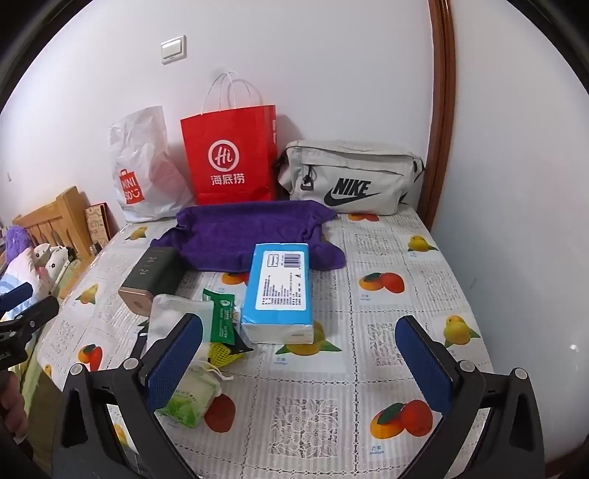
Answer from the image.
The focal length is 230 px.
What distance is the green tissue packet at pixel (191, 398) from the camera at, in cm? Roughly is fine. Answer: Around 19 centimetres.
Find the depth of the dark tin box at pixel (153, 275). In cm, please. Roughly is fine. Answer: Looks like 32 centimetres.
Camera-wise, the blue tissue pack at pixel (280, 291) or the purple towel at pixel (250, 232), which is closer? Answer: The blue tissue pack, it seems.
Which has the lower depth value, the spot at pixel (390, 339) or the spot at pixel (426, 296)? Answer: Pretty sure it's the spot at pixel (390, 339).
Which is at less depth: the spot at pixel (169, 142) or the spot at pixel (397, 250)? Answer: the spot at pixel (397, 250)
